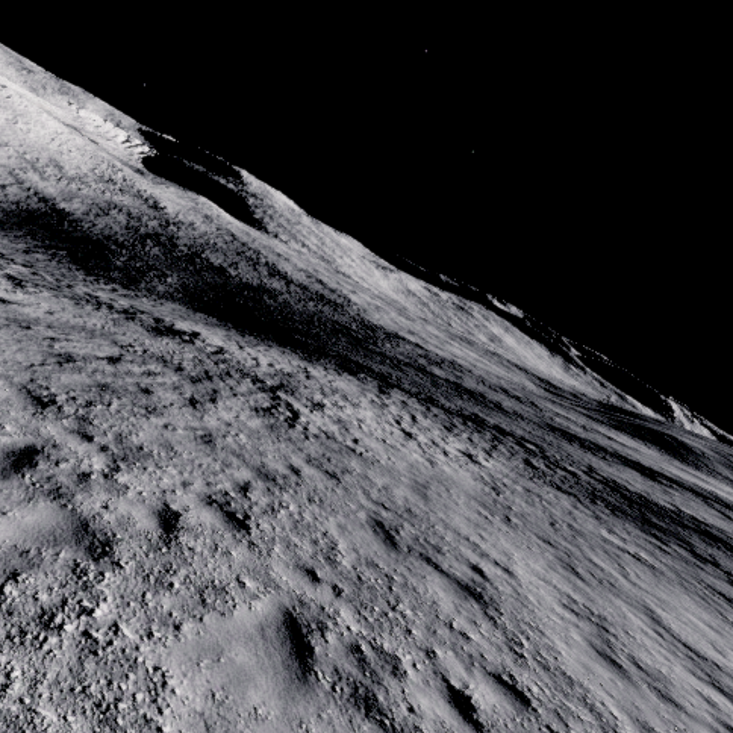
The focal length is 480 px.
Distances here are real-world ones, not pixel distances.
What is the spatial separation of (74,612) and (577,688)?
631 cm

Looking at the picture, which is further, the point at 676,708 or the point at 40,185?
the point at 40,185

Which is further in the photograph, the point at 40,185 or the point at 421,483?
the point at 40,185

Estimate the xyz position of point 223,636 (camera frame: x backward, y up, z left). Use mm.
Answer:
(-4589, -2588, 1370)

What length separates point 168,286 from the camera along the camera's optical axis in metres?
56.8

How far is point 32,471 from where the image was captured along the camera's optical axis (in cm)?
592

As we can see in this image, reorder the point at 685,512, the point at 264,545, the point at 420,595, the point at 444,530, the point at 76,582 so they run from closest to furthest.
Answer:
the point at 76,582 → the point at 264,545 → the point at 420,595 → the point at 444,530 → the point at 685,512

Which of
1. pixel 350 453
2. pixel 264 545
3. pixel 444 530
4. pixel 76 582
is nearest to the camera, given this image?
pixel 76 582

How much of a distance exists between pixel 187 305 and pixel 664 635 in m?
49.4

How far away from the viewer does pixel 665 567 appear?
53.2ft

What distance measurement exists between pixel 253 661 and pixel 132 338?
50.5 feet

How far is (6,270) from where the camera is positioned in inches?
943

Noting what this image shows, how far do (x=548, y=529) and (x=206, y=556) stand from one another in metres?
12.1

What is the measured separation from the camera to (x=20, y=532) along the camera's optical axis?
477 cm

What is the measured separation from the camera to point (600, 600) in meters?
10.6

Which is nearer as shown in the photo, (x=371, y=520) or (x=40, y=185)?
(x=371, y=520)

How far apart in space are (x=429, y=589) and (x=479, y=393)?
4744cm

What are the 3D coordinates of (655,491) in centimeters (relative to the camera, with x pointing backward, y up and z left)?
(-3074, -791, -1819)

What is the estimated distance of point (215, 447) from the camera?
9.56m

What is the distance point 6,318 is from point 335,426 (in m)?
9.78

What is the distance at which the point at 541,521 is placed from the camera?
15368 millimetres

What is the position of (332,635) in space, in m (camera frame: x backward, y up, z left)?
(-5.34, -2.98, 0.38)

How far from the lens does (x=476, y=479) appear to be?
689 inches
